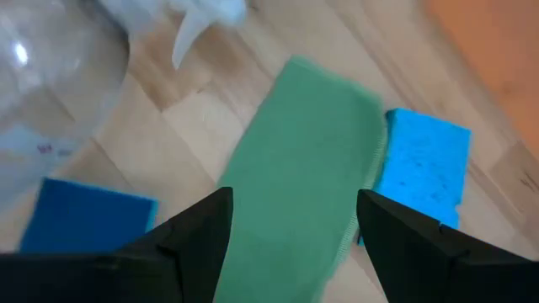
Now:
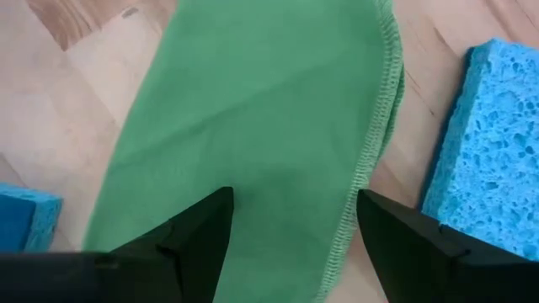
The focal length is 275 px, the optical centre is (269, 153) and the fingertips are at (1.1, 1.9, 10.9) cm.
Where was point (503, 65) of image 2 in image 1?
[403, 121]
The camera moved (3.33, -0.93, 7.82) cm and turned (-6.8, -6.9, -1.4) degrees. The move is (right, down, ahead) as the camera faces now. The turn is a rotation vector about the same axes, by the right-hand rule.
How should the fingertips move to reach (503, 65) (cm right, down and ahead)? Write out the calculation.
Match in image 1: (403, 121)
Lens distortion: small
Corrected for the turn = (403, 121) rotated by (6.8, 6.9, 1.4) degrees = (452, 88)
Disparity in x = 452 − 503 = -51 px
Pixels from centre = 452 − 269 = 183 px
Depth = (focal length × move right − pixels from centre × move ahead) ÷ disparity = (275 × 3.33 − 183 × 7.82) ÷ (-51) = (915.75 − 1431.06) ÷ (-51) = -515.31 ÷ (-51) = 10.1 cm
Right of the camera = (x − centre x) × depth ÷ focal length = (503 − 269) × 10.1 ÷ 275 = 8.6 cm
Down from the camera = (y − centre y) × depth ÷ focal length = (65 − 153) × 10.1 ÷ 275 = -3.2 cm
From the fingertips = (right, down, depth) − fingertips = (8.6, -3.2, 10.1) − (1.1, 1.9, 10.9) = (7.5, -5.1, -0.8) cm
Would closing now pinch that exact spot? no
